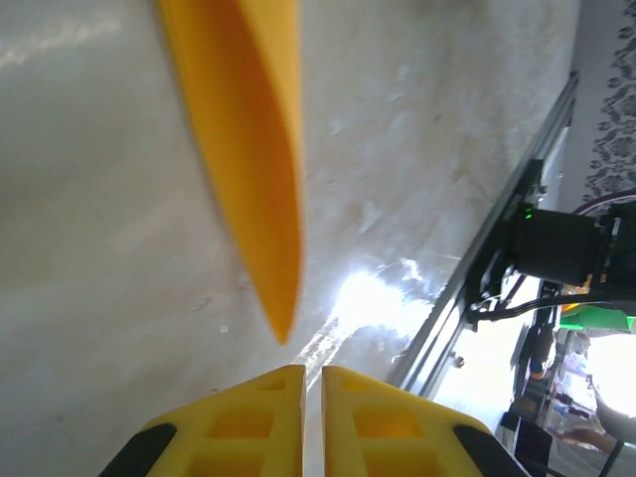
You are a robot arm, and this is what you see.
1. Is the spot at pixel (x=499, y=402) more in the foreground than the spot at pixel (x=108, y=259)?
(1) No
(2) Yes
(1) No
2. Can you tell me which is farther away, the spot at pixel (x=69, y=267) or the spot at pixel (x=377, y=344)?
(1) the spot at pixel (x=69, y=267)
(2) the spot at pixel (x=377, y=344)
(2) the spot at pixel (x=377, y=344)
3. Not the pixel distance, the real one: how far is the spot at pixel (x=499, y=402) from the spot at pixel (x=377, y=344)?
(1) 52.7 cm
(2) 77.0 cm
(1) 52.7 cm
4. Give the depth of the spot at pixel (x=54, y=165) relative to the camera.
(1) 6.5 cm
(2) 11.9 cm
(1) 6.5 cm
